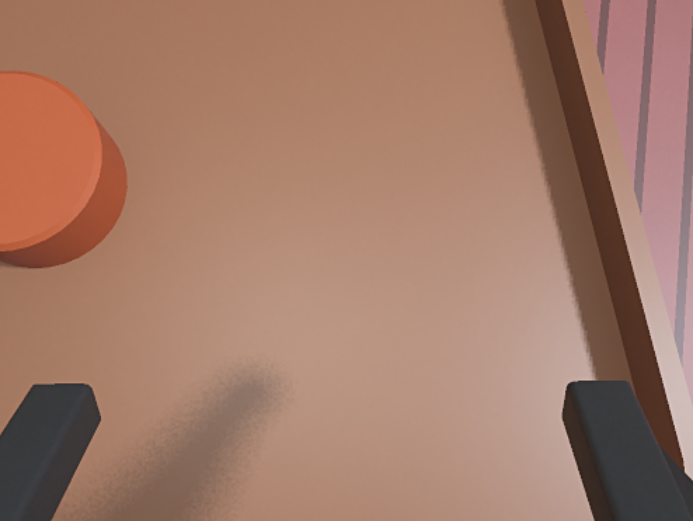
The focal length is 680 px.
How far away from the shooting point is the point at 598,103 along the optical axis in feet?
0.61

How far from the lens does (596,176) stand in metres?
0.19

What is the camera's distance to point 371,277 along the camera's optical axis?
19.2cm

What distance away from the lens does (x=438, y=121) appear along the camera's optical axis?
202 mm

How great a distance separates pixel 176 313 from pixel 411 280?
0.217ft

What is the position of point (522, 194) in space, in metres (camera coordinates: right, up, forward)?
(0.052, 0.020, 0.199)

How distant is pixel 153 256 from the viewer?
0.19 meters

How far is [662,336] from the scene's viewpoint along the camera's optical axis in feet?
0.58

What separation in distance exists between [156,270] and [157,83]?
56 mm

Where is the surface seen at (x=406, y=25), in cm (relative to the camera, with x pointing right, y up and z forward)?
(1.8, 7.2, 20.7)

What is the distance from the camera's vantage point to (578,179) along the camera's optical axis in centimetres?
20.0

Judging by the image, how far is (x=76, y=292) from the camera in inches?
7.37

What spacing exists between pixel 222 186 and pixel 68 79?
5.5cm
